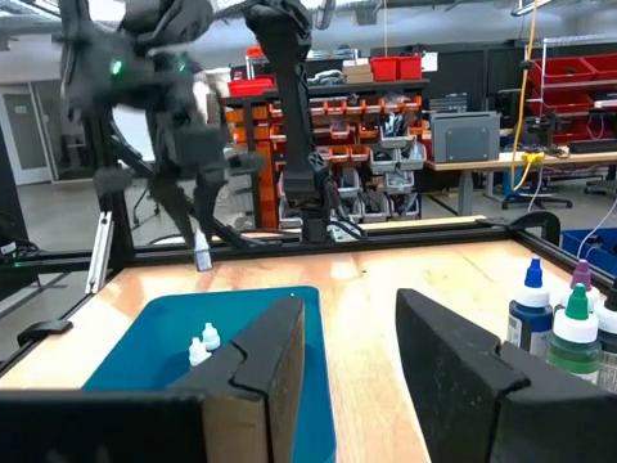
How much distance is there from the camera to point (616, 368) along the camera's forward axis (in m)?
0.298

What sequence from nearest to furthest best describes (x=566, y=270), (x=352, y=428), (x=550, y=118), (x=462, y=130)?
(x=352, y=428) < (x=566, y=270) < (x=462, y=130) < (x=550, y=118)

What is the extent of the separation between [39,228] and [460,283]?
3.782m

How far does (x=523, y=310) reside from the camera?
352 millimetres

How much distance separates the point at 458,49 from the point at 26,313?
4463 mm

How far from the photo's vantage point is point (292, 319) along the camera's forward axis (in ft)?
0.271

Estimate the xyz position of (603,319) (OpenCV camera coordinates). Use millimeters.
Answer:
(224, 67, 306)

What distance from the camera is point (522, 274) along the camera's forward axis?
1.987ft

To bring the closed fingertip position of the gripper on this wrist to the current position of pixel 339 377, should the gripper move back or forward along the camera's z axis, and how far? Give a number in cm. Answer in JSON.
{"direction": "forward", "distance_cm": 30.0}

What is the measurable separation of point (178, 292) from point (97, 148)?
0.986 ft

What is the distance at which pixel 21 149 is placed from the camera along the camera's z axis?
4362mm

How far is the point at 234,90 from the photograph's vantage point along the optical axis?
2440 millimetres

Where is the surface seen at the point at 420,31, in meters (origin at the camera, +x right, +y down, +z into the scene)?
(1.249, -2.217, 4.521)

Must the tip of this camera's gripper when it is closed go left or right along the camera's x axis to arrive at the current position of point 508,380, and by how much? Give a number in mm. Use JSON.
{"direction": "right", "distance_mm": 17}

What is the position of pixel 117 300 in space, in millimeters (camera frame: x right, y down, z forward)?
(-300, 108, 644)

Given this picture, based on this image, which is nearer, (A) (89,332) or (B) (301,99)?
(A) (89,332)

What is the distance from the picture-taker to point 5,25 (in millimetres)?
4065

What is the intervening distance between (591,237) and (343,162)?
1717 millimetres

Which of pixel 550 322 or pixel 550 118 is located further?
pixel 550 118

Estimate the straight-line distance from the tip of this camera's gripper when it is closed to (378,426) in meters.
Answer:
0.275

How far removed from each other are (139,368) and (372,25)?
4.891 metres

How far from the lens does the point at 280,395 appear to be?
0.214 feet

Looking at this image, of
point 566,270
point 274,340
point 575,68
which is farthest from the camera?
point 575,68

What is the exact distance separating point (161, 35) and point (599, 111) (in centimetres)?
411.4

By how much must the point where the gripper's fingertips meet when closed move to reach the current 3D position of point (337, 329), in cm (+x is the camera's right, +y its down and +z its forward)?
(2.4, 10.1, 39.2)

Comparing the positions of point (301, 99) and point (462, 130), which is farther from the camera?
point (462, 130)

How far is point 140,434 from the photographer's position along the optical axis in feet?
0.112
